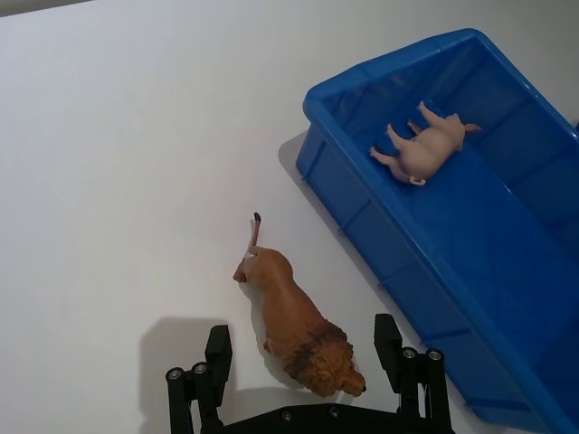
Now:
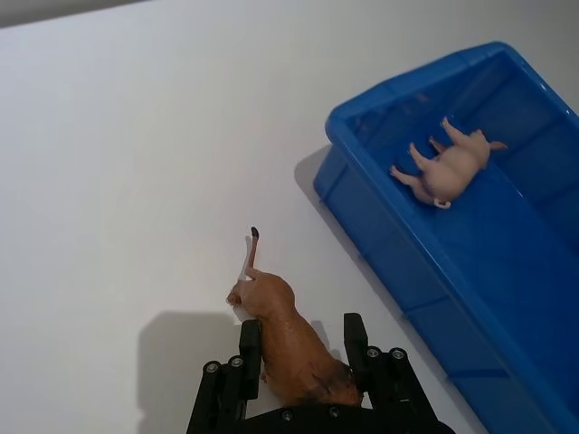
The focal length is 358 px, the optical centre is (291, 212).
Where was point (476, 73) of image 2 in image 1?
[450, 58]
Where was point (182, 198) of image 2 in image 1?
[171, 176]
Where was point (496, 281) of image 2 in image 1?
[469, 254]
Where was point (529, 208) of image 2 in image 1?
[502, 187]
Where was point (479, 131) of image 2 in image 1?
[455, 114]
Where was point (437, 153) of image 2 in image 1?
[414, 134]
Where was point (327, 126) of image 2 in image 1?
[305, 105]
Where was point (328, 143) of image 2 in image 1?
[308, 124]
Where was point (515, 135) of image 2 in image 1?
[488, 117]
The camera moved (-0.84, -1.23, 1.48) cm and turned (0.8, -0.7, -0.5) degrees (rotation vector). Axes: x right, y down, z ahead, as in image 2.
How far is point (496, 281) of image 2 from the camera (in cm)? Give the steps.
Match in image 1: (469, 254)
Lens distortion: small
Corrected for the turn = (469, 254) rotated by (-0.8, 0.7, 0.5) degrees = (474, 261)
Disparity in x = 474 - 496 = -22 px
Pixels from centre = 474 - 291 = 183 px
Depth = (focal length * move right - pixels from centre * move ahead) / disparity = (358 * (-0.84) - 183 * 1.48) / (-22) = (-300.72 - 270.84) / (-22) = -571.56 / (-22) = 26.0 cm
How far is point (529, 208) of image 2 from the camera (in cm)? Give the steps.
Match in image 1: (502, 187)
Lens distortion: small
Corrected for the turn = (502, 187) rotated by (-0.8, 0.7, 0.5) degrees = (508, 194)
Disparity in x = 508 - 529 = -21 px
Pixels from centre = 508 - 291 = 217 px
Depth = (focal length * move right - pixels from centre * move ahead) / disparity = (358 * (-0.84) - 217 * 1.48) / (-21) = (-300.72 - 321.16) / (-21) = -621.88 / (-21) = 29.6 cm
